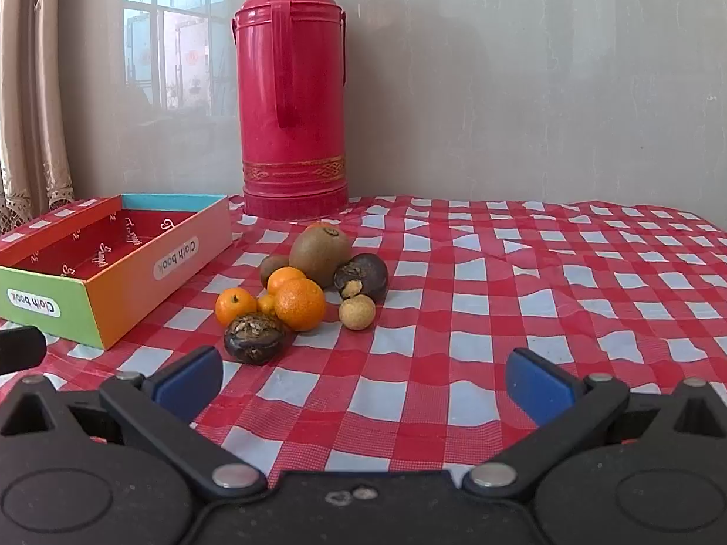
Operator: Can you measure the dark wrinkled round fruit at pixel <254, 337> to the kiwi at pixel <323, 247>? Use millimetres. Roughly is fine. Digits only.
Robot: 108
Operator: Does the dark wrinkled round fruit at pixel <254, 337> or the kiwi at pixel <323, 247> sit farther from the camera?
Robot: kiwi
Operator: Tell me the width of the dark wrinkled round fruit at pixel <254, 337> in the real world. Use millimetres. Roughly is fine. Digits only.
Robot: 40
